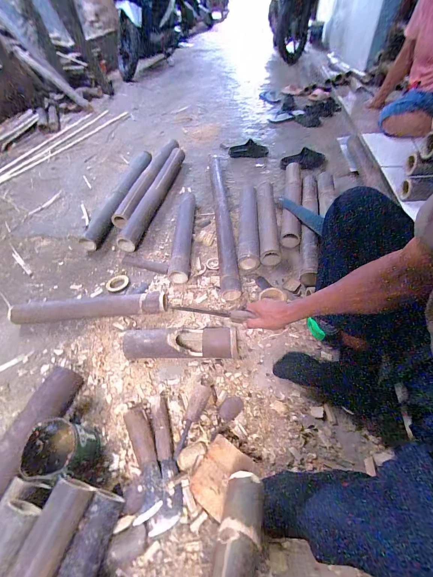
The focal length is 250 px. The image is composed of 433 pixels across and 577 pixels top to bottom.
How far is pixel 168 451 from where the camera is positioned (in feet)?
1.77

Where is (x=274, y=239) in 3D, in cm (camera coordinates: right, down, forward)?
(21.4, -17.9, 92.8)

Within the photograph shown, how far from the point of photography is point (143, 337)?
26.95 inches

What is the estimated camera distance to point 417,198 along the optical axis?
93.7 cm

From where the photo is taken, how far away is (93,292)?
865mm

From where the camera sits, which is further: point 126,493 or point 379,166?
point 379,166

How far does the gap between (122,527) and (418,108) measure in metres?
1.82

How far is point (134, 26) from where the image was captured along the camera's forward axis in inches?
78.93

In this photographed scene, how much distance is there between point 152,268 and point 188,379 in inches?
17.91

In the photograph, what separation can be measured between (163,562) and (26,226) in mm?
1284

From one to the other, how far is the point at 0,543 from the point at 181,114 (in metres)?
2.32

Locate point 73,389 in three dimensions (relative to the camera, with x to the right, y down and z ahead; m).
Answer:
(-0.351, 0.249, 0.619)

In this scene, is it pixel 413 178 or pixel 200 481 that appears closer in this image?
pixel 200 481

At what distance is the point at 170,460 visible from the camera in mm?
538

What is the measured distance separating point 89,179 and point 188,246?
871mm

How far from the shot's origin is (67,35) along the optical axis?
1.94 m

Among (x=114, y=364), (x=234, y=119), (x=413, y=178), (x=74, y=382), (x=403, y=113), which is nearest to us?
(x=74, y=382)

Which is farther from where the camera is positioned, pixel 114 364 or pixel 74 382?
pixel 114 364

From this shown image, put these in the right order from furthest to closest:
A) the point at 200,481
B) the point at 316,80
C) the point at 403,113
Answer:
the point at 316,80 > the point at 403,113 > the point at 200,481

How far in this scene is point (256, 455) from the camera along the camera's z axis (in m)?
0.54

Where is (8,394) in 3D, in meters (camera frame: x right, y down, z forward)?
(-0.545, 0.277, 0.659)

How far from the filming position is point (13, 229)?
1.12 m

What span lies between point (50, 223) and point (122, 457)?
3.462 ft
